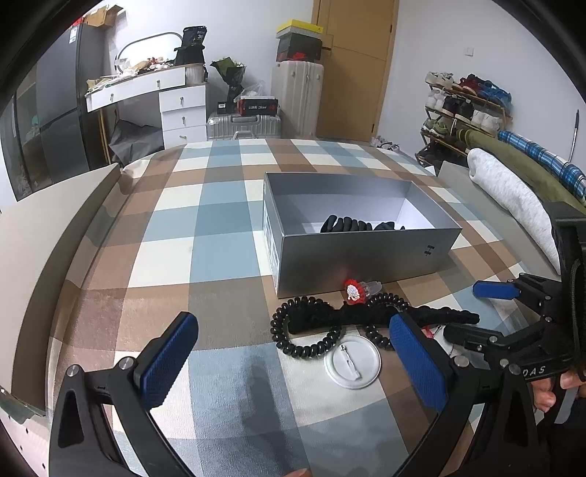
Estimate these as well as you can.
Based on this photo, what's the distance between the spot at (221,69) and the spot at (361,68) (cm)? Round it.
136 centimetres

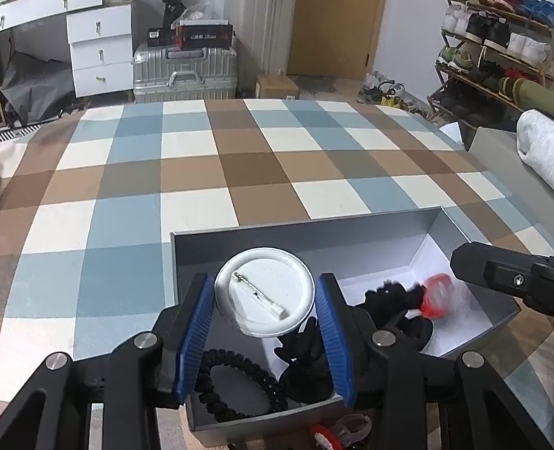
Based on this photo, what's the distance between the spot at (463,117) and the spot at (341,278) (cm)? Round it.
152 centimetres

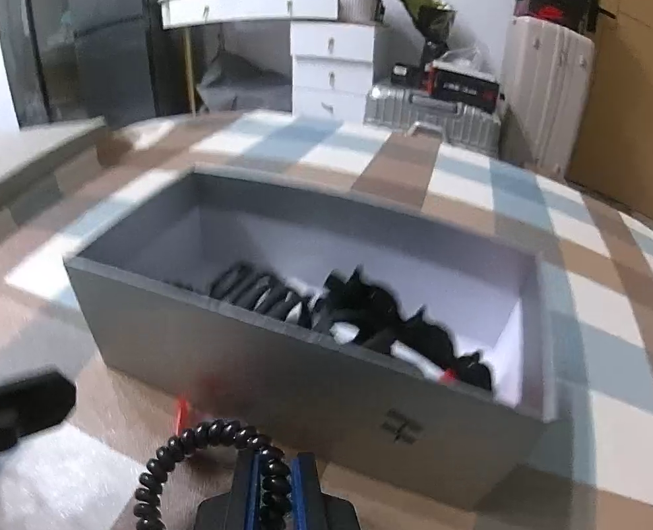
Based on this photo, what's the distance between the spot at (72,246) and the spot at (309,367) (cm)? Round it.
24 centimetres

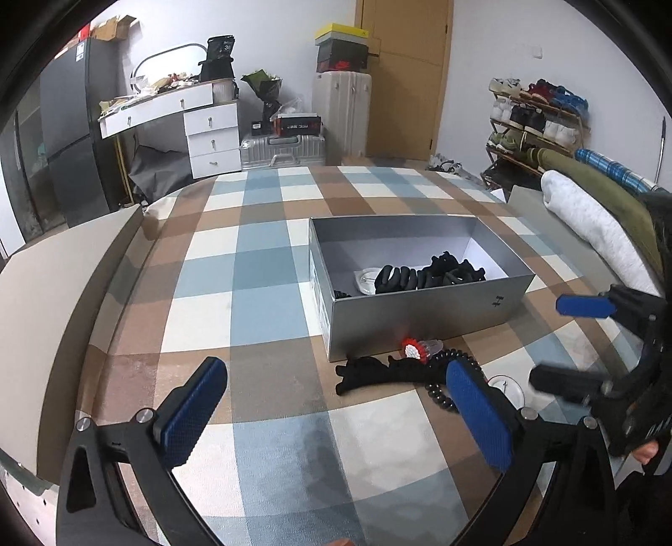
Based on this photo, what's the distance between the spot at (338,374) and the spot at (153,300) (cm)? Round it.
20 centimetres

